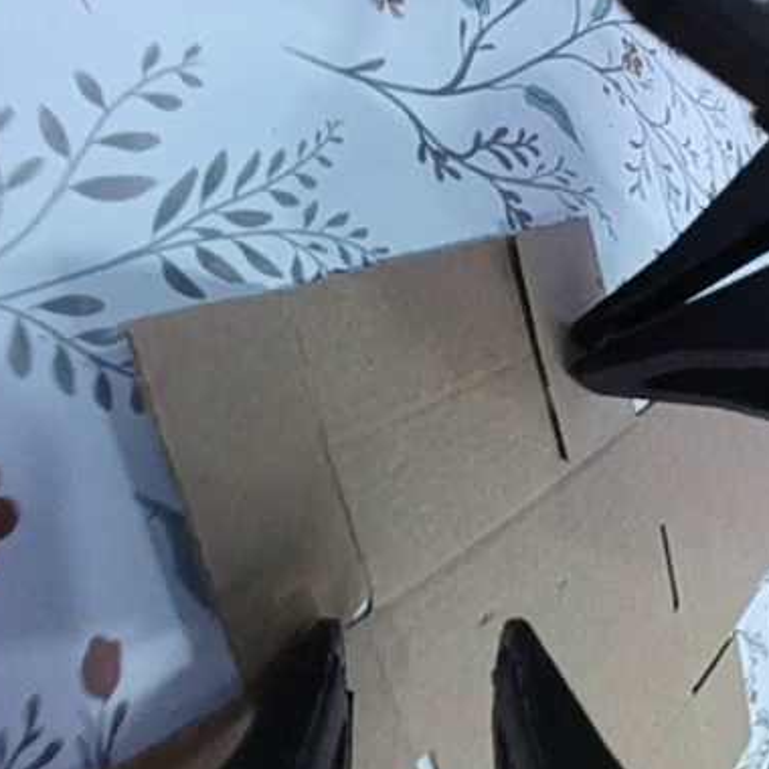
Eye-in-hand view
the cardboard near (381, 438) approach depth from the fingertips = 0.037 m.
